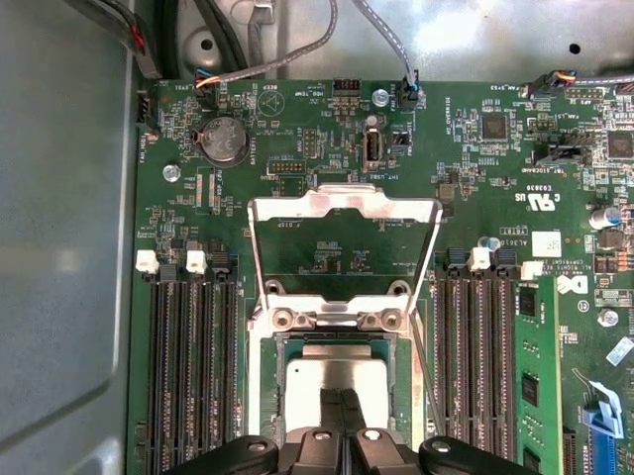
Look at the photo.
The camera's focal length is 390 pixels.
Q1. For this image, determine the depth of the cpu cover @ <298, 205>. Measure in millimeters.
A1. 124

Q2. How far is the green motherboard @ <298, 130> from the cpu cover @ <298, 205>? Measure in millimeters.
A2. 68

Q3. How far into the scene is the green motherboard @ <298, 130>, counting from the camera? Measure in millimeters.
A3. 179

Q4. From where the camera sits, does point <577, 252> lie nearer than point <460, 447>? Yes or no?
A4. No

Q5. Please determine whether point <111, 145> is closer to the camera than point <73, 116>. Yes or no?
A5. No

